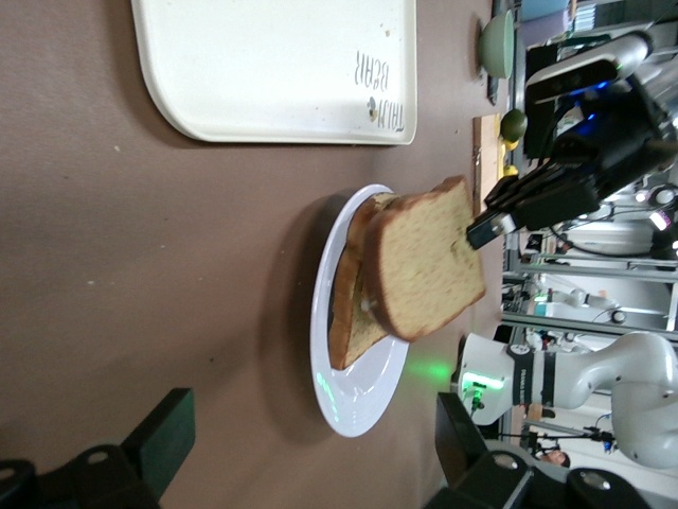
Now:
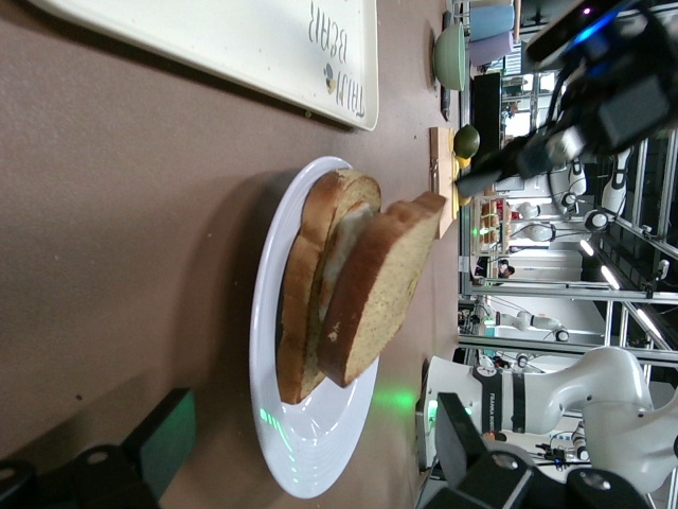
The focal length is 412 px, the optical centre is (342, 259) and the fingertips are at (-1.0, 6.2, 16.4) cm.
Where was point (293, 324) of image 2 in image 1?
[341, 313]
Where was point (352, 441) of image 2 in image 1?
[385, 399]
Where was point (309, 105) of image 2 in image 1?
[354, 141]
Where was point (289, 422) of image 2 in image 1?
[336, 383]
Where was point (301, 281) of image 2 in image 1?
[347, 283]
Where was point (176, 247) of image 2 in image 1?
[262, 263]
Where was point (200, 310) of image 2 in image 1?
[277, 303]
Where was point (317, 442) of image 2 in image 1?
[356, 399]
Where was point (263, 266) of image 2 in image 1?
[320, 271]
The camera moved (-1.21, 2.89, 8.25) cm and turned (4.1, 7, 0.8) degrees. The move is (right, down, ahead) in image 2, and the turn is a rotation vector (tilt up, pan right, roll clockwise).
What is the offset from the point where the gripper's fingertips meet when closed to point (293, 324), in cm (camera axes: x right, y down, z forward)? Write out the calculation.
In image 1: (341, 313)
Lens distortion: small
Corrected for the turn = (341, 313) rotated by (-4.1, -7, -0.8) degrees = (291, 344)
Disparity in y = 344 - 324 = 20 px
Pixels from centre = 344 - 259 = 85 px
Depth = (focal length * move down - pixels from centre * move ahead) / disparity = (412 * 2.89 - 85 * 8.25) / 20 = (1190.68 - 701.25) / 20 = 489.43 / 20 = 24.5 cm
Right of the camera = (x - centre x) * depth / focal length = (293 - 342) * 24.5 / 412 = -2.9 cm
Down from the camera = (y - centre y) * depth / focal length = (324 - 259) * 24.5 / 412 = 3.9 cm
Offset = (right, down, depth) - fingertips = (-2.9, 3.9, 24.5) - (-1.0, 6.2, 16.4) = (-1.9, -2.3, 8.1) cm
Between the fingers? no
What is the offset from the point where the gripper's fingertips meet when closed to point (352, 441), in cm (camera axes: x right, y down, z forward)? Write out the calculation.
In image 1: (385, 399)
Lens distortion: small
Corrected for the turn = (385, 399) rotated by (-4.1, -7, -0.8) degrees = (337, 432)
Disparity in x = 337 - 352 = -15 px
Pixels from centre = 337 - 342 = -5 px
Depth = (focal length * move right - pixels from centre * move ahead) / disparity = (412 * (-1.21) - (-5) * 8.25) / (-15) = (-498.52 - (-41.25)) / (-15) = -457.27 / (-15) = 30.5 cm
Right of the camera = (x - centre x) * depth / focal length = (352 - 342) * 30.5 / 412 = 0.7 cm
Down from the camera = (y - centre y) * depth / focal length = (441 - 259) * 30.5 / 412 = 13.5 cm
Offset = (right, down, depth) - fingertips = (0.7, 13.5, 30.5) - (-1.0, 6.2, 16.4) = (1.7, 7.3, 14.1) cm
Between the fingers? no
